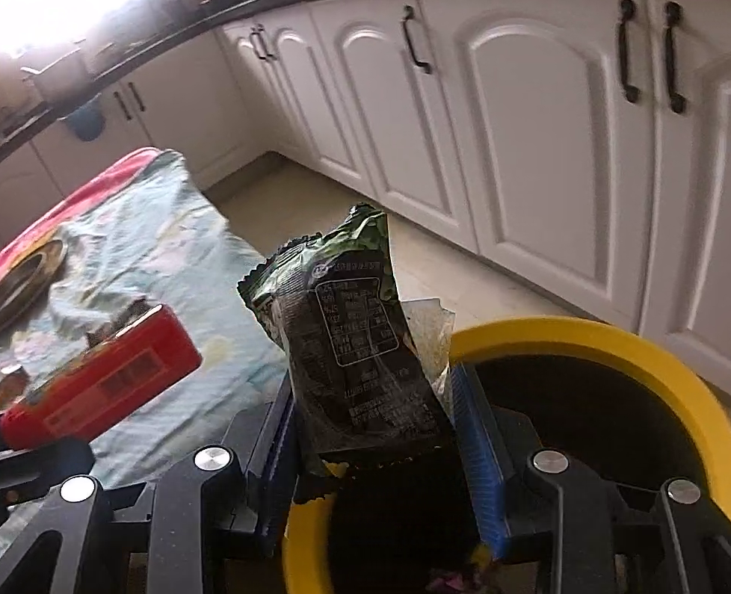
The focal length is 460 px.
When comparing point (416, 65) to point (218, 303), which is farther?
point (416, 65)

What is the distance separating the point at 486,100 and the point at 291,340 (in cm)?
67.1

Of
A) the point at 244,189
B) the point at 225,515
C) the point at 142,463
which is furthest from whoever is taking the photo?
the point at 244,189

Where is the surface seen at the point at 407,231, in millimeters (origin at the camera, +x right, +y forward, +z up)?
(118, 1272, 182)

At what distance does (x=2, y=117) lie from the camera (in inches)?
58.33

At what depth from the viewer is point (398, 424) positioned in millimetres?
106

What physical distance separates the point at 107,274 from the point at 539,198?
2.112 feet

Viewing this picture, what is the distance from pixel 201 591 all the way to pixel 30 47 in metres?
2.423

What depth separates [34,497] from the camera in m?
0.122

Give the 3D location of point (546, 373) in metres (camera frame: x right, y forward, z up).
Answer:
(0.129, 0.308, -0.057)

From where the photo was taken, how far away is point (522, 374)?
315 millimetres

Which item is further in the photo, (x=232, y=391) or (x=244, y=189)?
(x=244, y=189)

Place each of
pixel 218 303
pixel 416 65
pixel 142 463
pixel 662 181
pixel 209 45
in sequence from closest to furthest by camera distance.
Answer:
pixel 142 463
pixel 218 303
pixel 662 181
pixel 416 65
pixel 209 45

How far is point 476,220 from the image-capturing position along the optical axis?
0.912 meters

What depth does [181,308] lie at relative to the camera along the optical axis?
36.9 cm

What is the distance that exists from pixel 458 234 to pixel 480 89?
403 millimetres

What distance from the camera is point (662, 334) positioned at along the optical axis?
62.8 centimetres

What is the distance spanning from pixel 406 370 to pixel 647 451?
25.7 centimetres

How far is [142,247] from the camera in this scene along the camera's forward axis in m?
0.479

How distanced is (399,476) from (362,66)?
0.838 m

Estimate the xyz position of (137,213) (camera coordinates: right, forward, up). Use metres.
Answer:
(-0.307, 0.553, 0.107)

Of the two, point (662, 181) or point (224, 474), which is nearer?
point (224, 474)

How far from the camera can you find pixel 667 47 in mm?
339
